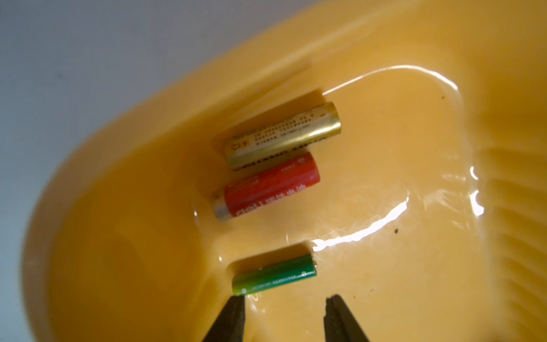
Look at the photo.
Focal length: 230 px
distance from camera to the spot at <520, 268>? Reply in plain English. About 4.5 inches from the camera.
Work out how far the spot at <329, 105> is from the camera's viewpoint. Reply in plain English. Roughly 3.7 inches.
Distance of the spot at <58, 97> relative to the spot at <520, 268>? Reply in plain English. Close to 9.2 inches.
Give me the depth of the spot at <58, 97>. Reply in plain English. 4.1 inches, roughly.
